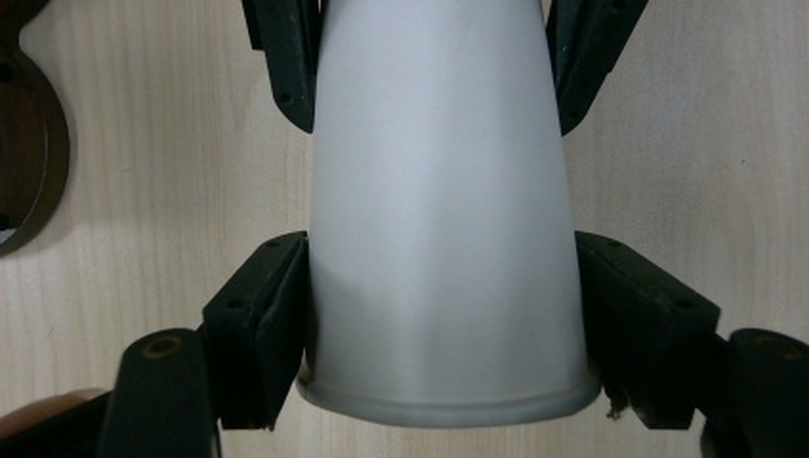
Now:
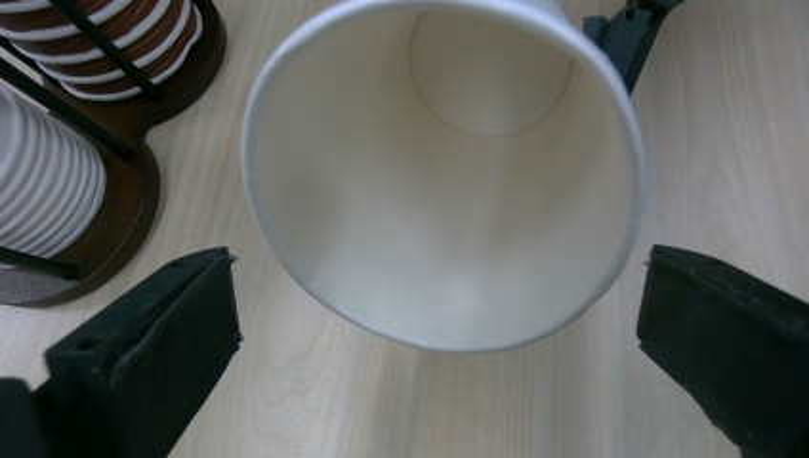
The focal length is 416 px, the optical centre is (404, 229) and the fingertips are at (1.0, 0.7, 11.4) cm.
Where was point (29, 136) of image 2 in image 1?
out of view
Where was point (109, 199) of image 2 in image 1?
[8, 134]
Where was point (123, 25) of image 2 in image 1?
out of view
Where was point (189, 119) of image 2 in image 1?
[63, 11]
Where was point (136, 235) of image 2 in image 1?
[55, 170]
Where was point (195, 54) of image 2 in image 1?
out of view
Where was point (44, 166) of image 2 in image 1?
out of view
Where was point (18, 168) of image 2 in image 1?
out of view
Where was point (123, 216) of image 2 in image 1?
[29, 151]
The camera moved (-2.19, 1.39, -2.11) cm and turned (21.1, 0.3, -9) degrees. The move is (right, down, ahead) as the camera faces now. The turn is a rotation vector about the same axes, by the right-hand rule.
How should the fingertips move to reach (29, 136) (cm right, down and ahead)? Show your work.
Same point in image 1: out of view, so can't triangulate
Depth ≈ 17.1 cm
Right of the camera ≈ -15.6 cm
Down from the camera ≈ -3.9 cm
From the fingertips = (right, down, depth) − fingertips = (-15.6, -3.9, 17.1) − (1.0, 0.7, 11.4) = (-16.6, -4.6, 5.7) cm
Between the fingers? no
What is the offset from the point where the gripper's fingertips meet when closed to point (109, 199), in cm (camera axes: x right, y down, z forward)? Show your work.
Same point in image 1: (8, 134)
Lens distortion: small
Corrected for the turn = (8, 134) rotated by (-21.1, -0.3, 9) degrees = (27, 230)
Disparity in x = 27 − 109 = -82 px
Pixels from centre = 27 − 404 = -377 px
Depth = (focal length × move right − pixels from centre × move ahead) / disparity = (416 × (-2.19) − (-377) × (-2.11)) / (-82) = (-911.04 − 795.47) / (-82) = -1706.51 / (-82) = 20.8 cm
Right of the camera ≈ -14.9 cm
Down from the camera ≈ -1.6 cm
From the fingertips = (right, down, depth) − fingertips = (-14.9, -1.6, 20.8) − (1.0, 0.7, 11.4) = (-15.9, -2.3, 9.4) cm
Between the fingers? no
